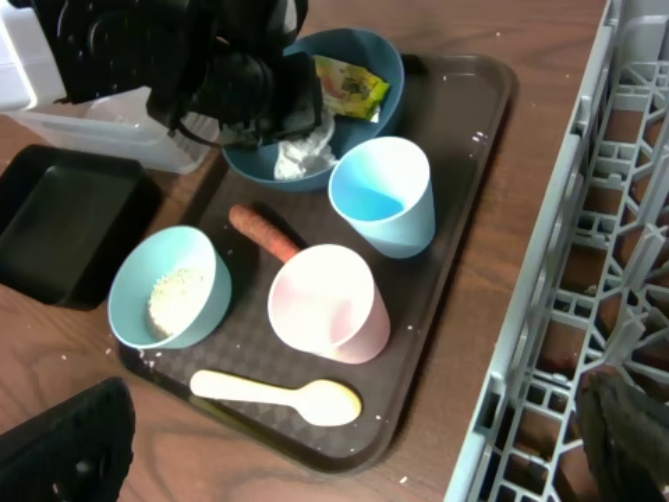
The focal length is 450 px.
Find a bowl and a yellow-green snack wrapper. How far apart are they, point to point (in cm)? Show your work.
Bowl: pixel (176, 248), depth ~ 44.6 cm
Yellow-green snack wrapper: pixel (356, 89), depth ~ 45.6 cm
Offset in the image plane ~ 23.9 cm
Depth offset = 45.6 - 44.6 = 1.0 cm
Distance = sqrt(offset in the image plane**2 + depth offset**2) = sqrt(23.9**2 + 1.0**2) = 23.9 cm
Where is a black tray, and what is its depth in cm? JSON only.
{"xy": [457, 89], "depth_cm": 45.3}
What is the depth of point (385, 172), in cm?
36.0
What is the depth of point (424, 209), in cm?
33.0
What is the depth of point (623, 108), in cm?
37.8
